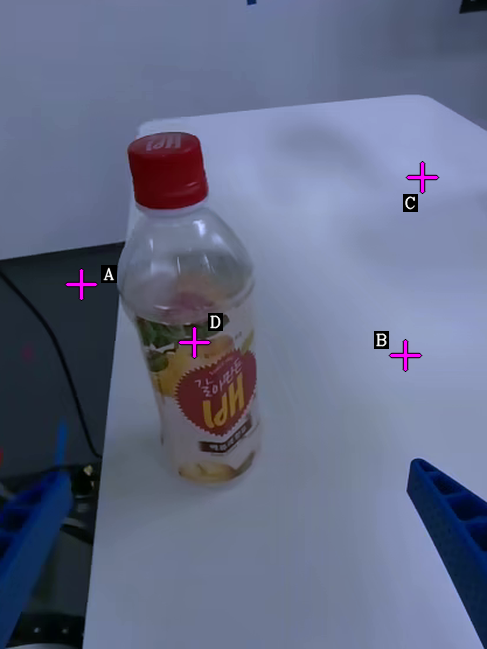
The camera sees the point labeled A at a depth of 1870 mm.
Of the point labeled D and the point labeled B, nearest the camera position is the point labeled D.
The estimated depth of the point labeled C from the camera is 668 mm.
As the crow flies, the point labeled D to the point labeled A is 1779 mm.
